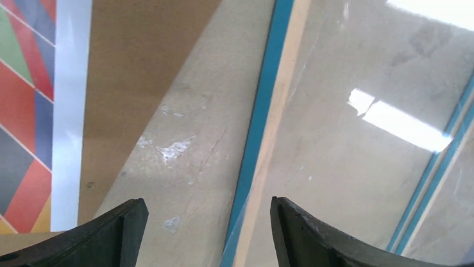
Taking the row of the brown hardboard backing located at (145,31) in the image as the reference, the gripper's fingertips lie below it.
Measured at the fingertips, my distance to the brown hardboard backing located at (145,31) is 111 mm.
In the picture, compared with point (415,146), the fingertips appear lower.
